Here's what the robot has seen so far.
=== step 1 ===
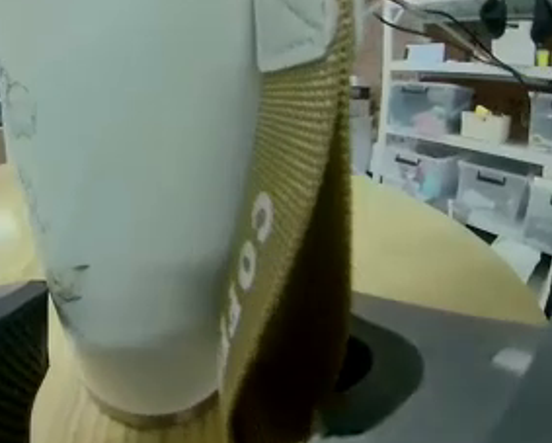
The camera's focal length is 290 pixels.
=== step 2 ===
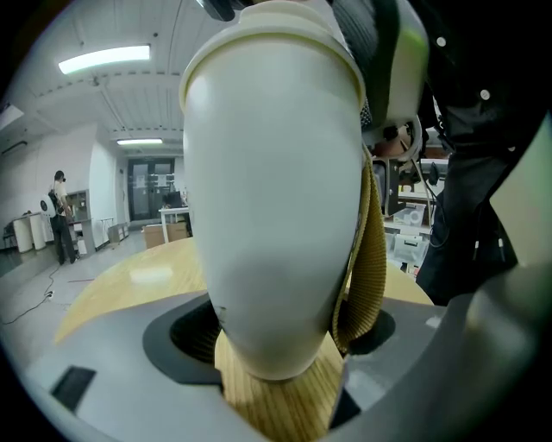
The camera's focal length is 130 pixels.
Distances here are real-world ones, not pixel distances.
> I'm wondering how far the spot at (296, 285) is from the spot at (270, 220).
0.03 m
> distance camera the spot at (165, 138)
2.57 m
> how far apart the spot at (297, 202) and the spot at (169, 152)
5.56 m
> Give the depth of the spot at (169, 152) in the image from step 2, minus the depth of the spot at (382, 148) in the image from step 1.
1.22 m
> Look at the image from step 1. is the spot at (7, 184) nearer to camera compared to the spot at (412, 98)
yes
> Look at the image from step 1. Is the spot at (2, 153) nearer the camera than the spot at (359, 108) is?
yes
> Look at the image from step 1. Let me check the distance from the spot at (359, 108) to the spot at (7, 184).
2.76 m
